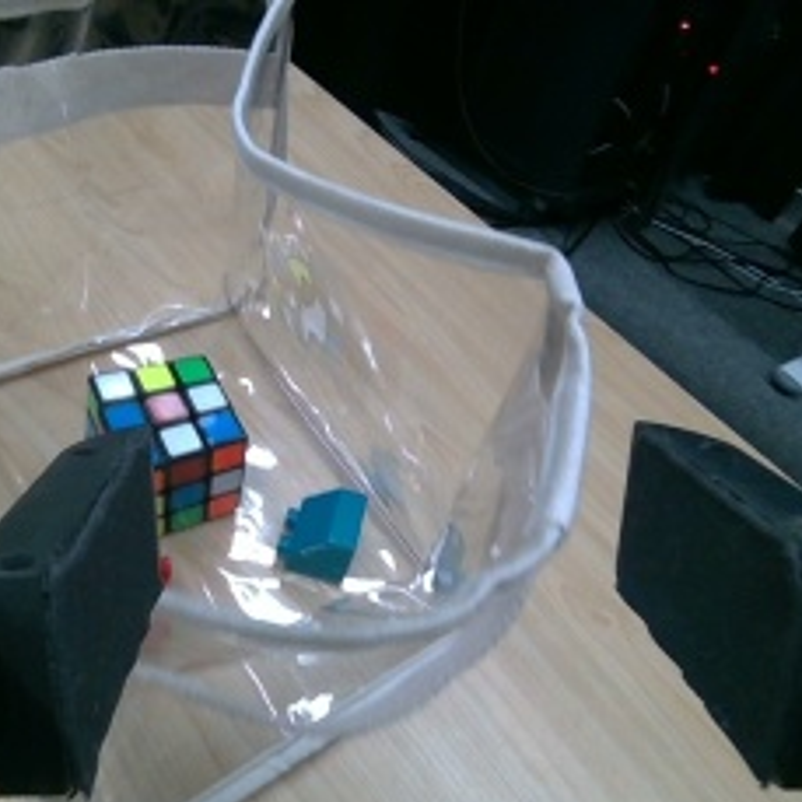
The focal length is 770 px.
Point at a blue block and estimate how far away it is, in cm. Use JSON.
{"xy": [323, 523], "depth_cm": 34.0}
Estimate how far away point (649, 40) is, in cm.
154.9
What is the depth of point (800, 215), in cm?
196.7
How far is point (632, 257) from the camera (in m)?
1.778
